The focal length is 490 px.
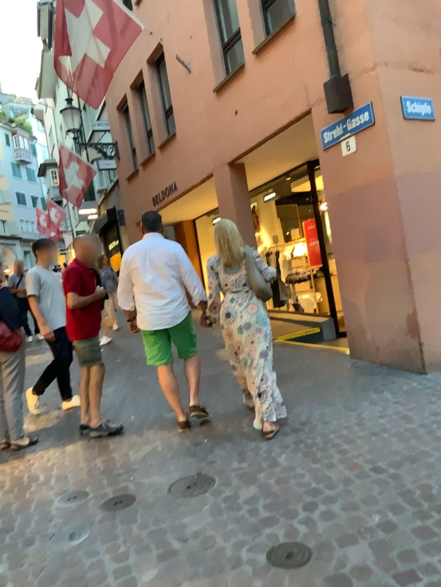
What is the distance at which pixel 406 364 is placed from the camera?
15.1ft

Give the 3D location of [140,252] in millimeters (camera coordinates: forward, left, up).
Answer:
(3877, 629, 277)

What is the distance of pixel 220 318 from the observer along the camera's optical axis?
12.4 feet

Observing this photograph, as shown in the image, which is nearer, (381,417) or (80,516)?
(80,516)

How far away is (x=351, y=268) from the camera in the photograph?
498 centimetres

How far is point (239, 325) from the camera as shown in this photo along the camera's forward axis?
3703mm

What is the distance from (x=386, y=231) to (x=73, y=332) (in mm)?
2962

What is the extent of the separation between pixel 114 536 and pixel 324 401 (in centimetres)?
218

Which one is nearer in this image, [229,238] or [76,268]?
[229,238]

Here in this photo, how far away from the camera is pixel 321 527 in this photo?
7.56 feet

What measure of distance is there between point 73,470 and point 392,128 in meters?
3.93

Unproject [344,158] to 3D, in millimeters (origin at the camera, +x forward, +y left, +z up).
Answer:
(4742, -1213, 1252)

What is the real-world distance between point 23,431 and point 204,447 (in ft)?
5.81

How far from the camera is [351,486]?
104 inches

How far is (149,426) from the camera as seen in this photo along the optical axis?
411cm

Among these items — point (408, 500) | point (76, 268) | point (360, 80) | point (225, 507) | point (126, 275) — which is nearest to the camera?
point (408, 500)

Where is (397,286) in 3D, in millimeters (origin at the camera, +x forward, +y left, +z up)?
(4520, -1644, 4)

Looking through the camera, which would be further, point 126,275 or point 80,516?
point 126,275

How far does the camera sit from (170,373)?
13.0 ft

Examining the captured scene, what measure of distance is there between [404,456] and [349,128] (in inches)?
119

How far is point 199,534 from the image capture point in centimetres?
240

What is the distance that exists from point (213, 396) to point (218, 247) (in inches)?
65.3

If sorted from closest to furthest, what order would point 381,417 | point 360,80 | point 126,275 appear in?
point 381,417, point 126,275, point 360,80
